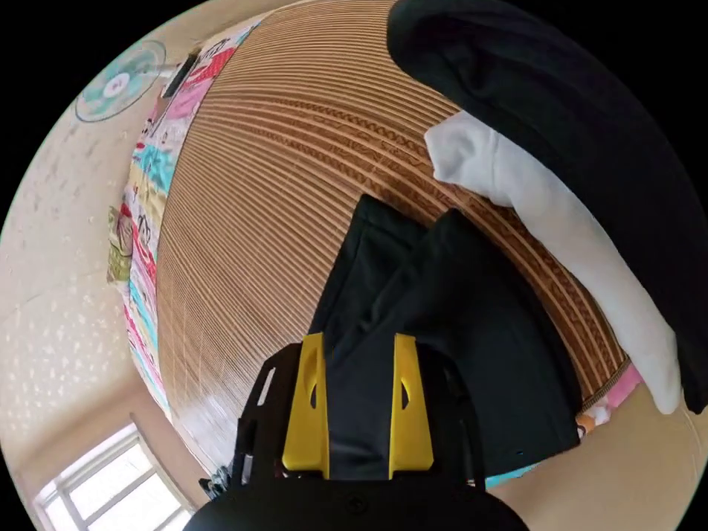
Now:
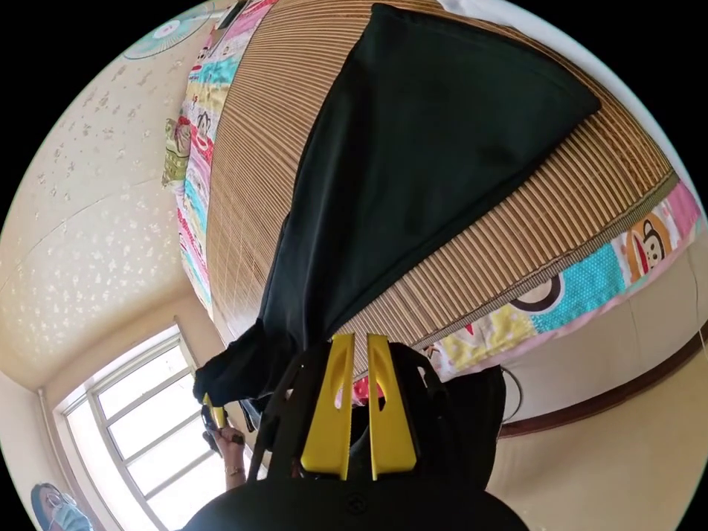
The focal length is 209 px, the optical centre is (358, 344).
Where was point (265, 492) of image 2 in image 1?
on the gripper
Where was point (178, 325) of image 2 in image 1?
[134, 423]
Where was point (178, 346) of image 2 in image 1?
[138, 445]
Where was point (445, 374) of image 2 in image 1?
hidden
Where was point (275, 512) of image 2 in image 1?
on the gripper
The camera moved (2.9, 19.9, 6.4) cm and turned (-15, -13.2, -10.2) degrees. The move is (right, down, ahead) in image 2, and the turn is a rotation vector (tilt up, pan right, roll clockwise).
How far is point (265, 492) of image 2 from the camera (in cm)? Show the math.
Same point in image 1: it moves with the camera, so can't triangulate
Estimated depth: about 4.5 cm
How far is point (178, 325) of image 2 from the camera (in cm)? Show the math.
Same point in image 1: (134, 423)
Lens distortion: too large to triangulate
Estimated depth: about 172.2 cm
